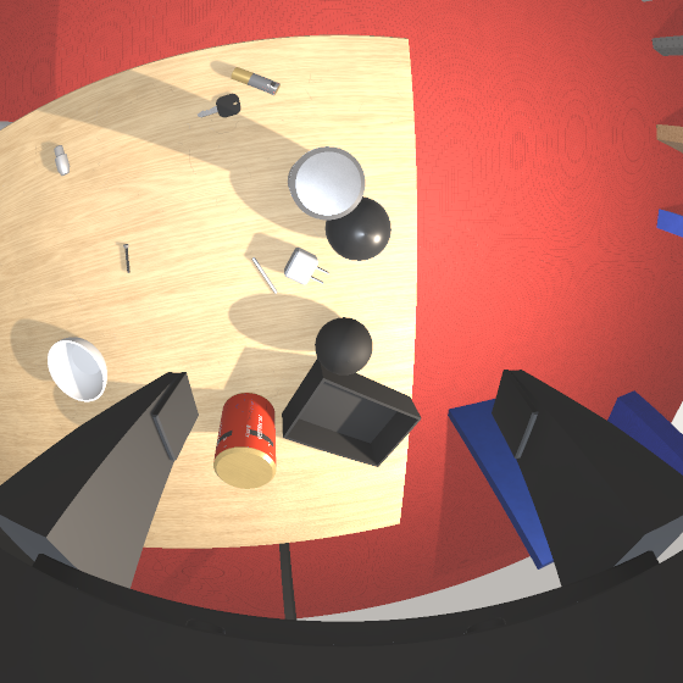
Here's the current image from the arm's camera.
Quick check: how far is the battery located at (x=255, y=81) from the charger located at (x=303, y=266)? 20.4 centimeters
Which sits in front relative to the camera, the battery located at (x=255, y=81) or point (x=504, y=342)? The battery located at (x=255, y=81)
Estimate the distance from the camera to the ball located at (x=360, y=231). 30.1 centimeters
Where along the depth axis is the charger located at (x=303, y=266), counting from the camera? 34.9 centimeters
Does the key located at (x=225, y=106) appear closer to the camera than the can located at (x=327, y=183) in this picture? No
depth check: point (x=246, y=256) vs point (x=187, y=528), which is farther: Point (x=187, y=528)
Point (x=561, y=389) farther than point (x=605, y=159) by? 71.4 centimeters
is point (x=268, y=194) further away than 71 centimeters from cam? No
